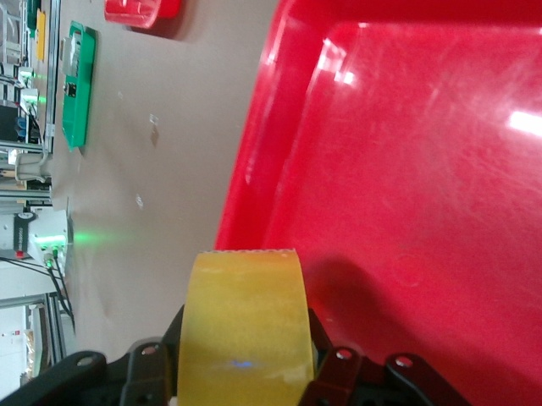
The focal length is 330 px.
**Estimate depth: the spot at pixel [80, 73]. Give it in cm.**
83.5 centimeters

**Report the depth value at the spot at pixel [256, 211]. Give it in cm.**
24.4 centimeters

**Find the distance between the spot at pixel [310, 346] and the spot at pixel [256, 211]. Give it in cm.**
13.1 centimeters

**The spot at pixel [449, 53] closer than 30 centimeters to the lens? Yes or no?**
yes

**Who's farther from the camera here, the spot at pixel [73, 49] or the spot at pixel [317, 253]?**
the spot at pixel [73, 49]

